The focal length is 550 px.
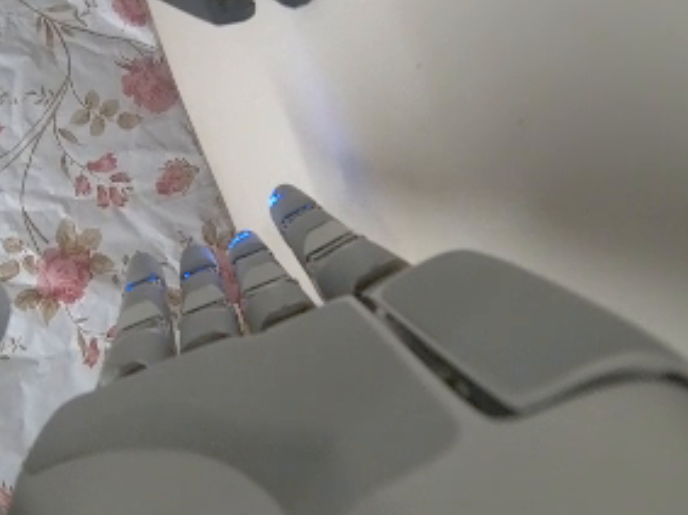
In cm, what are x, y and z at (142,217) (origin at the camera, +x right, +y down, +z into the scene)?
(-20.9, -3.7, 53.7)

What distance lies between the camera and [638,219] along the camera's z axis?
12.6cm

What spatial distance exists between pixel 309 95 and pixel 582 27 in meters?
0.132

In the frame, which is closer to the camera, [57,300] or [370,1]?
[370,1]

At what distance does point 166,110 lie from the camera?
1.830 feet

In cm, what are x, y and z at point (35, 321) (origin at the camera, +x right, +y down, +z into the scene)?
(-29.9, 6.1, 48.1)

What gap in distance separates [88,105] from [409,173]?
0.453m

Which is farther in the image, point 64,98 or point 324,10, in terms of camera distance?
point 64,98

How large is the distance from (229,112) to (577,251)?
249mm

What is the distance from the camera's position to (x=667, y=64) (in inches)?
4.20

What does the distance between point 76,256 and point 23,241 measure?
0.181ft

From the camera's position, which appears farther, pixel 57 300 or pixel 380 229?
pixel 57 300

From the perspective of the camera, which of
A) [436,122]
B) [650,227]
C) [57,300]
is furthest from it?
[57,300]

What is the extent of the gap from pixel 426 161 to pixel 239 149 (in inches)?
8.13

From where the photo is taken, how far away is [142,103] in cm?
54.6

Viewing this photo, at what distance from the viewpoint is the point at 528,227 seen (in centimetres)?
15.3

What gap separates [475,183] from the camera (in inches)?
6.42

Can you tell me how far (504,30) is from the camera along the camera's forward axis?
132 millimetres

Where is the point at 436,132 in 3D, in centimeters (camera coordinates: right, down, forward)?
(2.4, -3.4, 16.8)

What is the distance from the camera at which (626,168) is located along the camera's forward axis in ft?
0.402

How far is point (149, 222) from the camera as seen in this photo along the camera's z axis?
540 mm

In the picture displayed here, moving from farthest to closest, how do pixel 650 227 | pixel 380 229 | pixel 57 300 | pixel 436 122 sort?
pixel 57 300, pixel 380 229, pixel 436 122, pixel 650 227

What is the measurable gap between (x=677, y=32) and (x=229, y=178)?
1.111ft
